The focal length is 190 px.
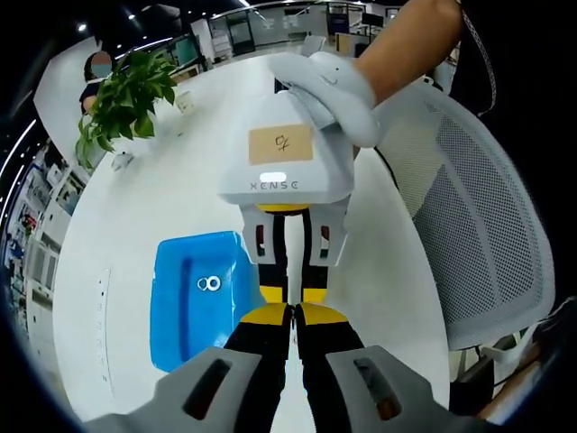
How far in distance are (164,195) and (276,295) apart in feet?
1.084

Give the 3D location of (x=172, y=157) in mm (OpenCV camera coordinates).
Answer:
(-314, -156, 409)

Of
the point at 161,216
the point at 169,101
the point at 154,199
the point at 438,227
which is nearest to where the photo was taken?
the point at 438,227

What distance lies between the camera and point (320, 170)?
0.237 feet

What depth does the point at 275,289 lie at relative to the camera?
0.162 metres

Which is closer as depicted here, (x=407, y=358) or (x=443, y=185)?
(x=407, y=358)

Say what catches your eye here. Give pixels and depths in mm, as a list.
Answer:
- tan sticker [279,145]: 71 mm

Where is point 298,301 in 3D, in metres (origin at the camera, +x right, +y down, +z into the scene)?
(0.007, 0.098, 0.206)

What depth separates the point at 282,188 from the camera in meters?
0.073

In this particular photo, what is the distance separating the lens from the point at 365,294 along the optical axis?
200 mm

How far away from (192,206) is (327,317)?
11.91 inches

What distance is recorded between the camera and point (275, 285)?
0.529 feet

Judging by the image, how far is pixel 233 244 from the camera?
214 millimetres

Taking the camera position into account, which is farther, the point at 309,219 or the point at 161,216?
the point at 161,216

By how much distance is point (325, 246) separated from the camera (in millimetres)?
151

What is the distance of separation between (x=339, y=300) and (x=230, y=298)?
5.22 inches

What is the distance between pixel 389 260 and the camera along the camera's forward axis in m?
0.218
